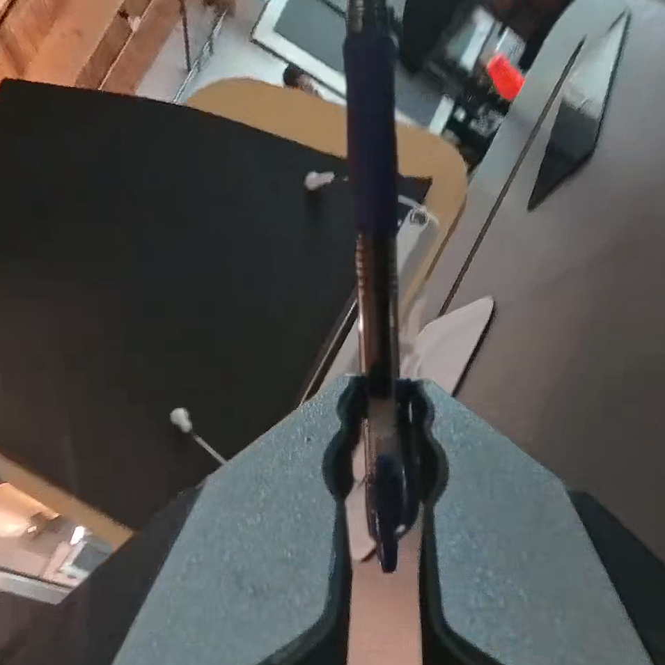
Depth order question: does the pen at (x=372, y=171) come after pixel (x=336, y=464) going away from the camera? (Y/N)

Y.

Of pixel (x=560, y=253) and pixel (x=518, y=78), which is a longer way from the camera?

Pixel (x=518, y=78).

Depth of pixel (x=613, y=290) from the viewer, in inches?

11.0 inches.

Let me know the depth of pixel (x=12, y=99). Use inches.

23.2 inches.

How far is the pen at (x=372, y=171) from pixel (x=518, y=78), in inches?

67.0 inches.

